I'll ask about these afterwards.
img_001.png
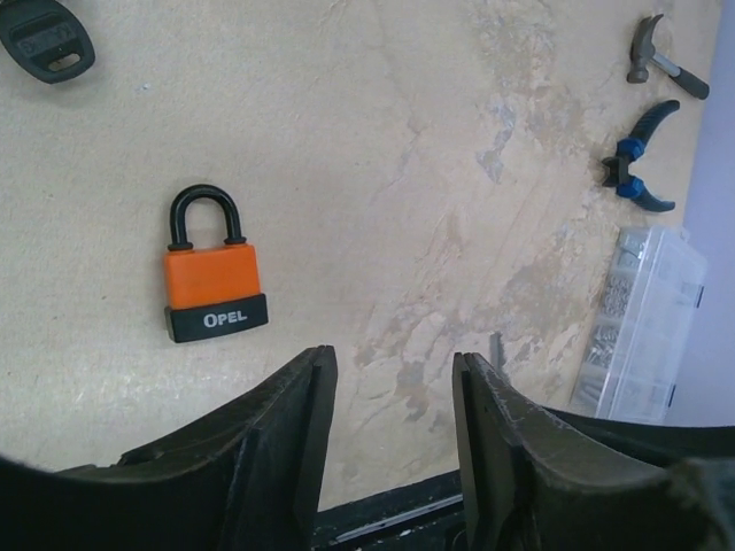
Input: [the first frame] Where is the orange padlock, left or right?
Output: left
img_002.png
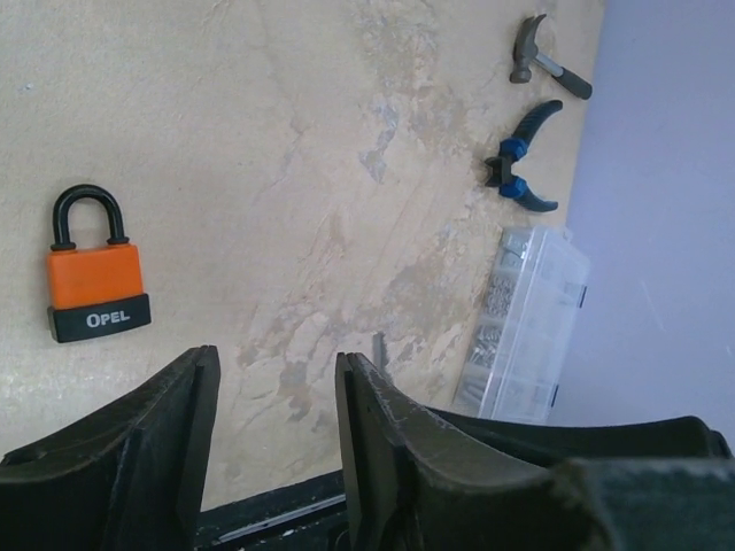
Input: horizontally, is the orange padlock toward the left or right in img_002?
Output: left
